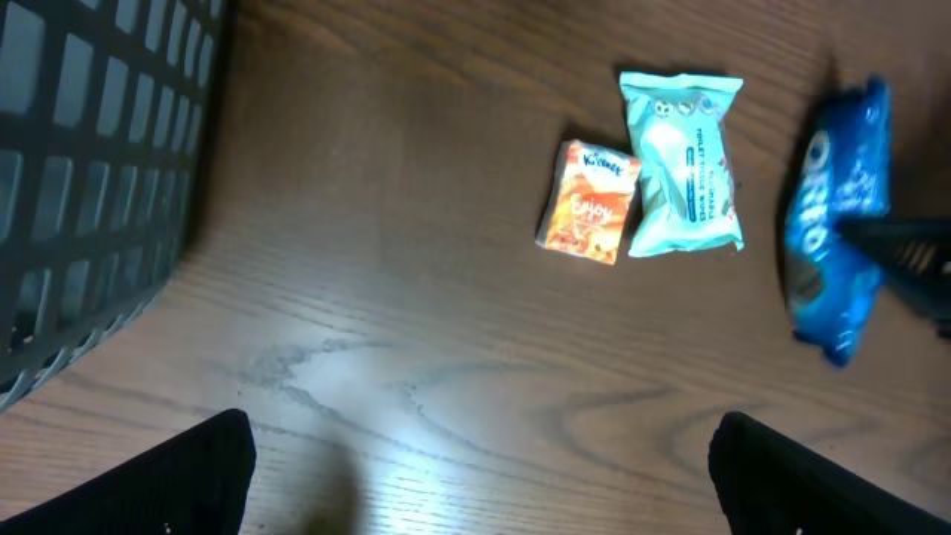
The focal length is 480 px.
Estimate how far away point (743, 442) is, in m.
0.085
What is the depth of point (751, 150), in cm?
36.0
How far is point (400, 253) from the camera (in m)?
0.328
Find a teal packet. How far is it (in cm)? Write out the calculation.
Position in the image: (678, 104)
Endpoints: (681, 75), (681, 250)
Size in the image = 250 - 75 = 175 px
True size ≈ 11.8 cm
Depth = focal length * true size / size in the image = 480 * 11.8 / 175 = 32.4 cm
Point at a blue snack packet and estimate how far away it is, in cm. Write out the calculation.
Position in the image: (834, 277)
Endpoints: (823, 353), (850, 91)
Size in the image = sqrt((850 - 823)^2 + (353 - 91)^2) = 263 px
True size ≈ 20.0 cm
Depth = focal length * true size / size in the image = 480 * 20.0 / 263 = 36.5 cm
